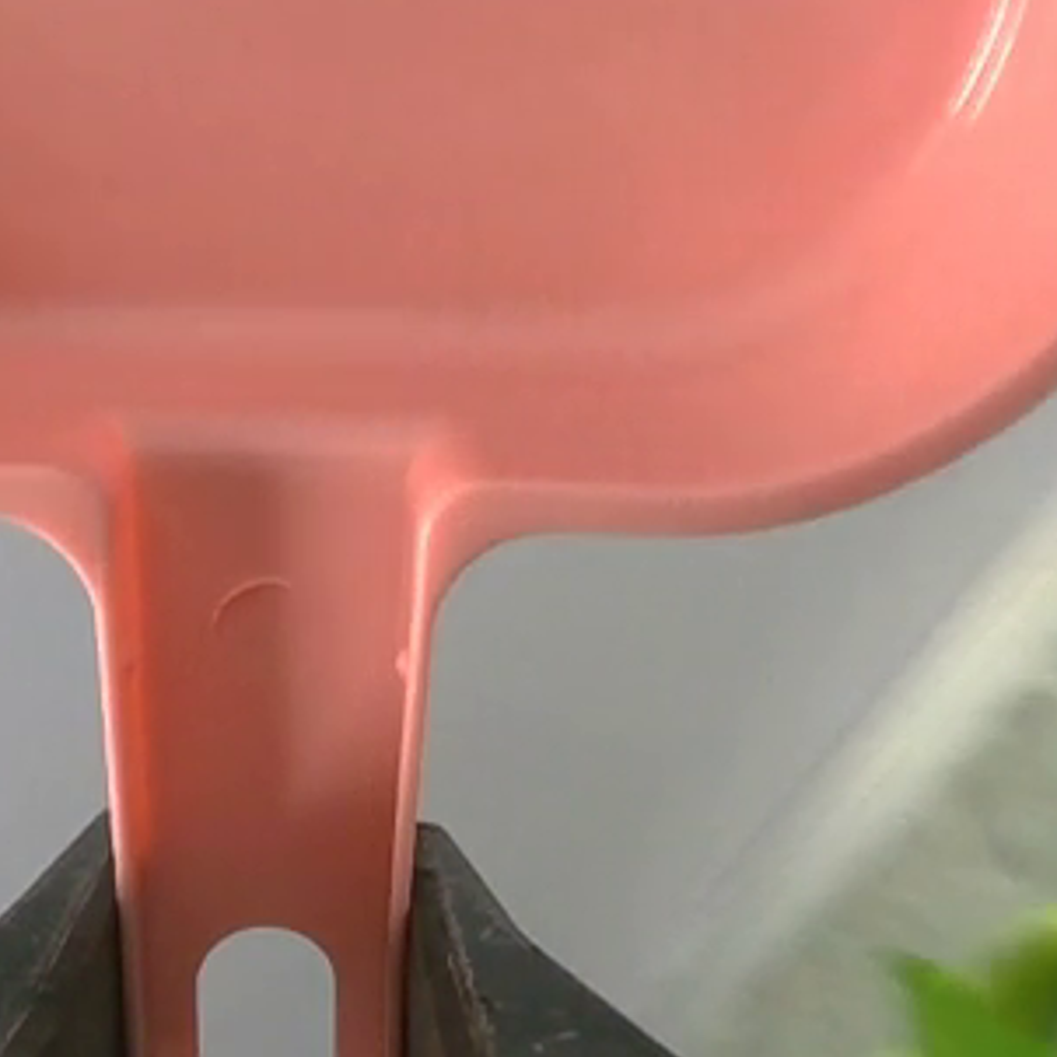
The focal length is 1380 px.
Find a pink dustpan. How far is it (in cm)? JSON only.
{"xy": [288, 225], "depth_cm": 12.3}
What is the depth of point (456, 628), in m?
0.531
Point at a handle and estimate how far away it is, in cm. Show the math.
Position in the image: (264, 610)
Opposite edges: (121, 876), (408, 871)
Span in pixels = sqrt((408 - 121)^2 + (876 - 871)^2) = 287 px
Actual span ≈ 2.5 cm
Depth = focal length * actual span / span in pixels = 1380 * 2.5 / 287 = 12.0 cm
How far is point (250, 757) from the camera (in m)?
0.115
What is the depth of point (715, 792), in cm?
63.4
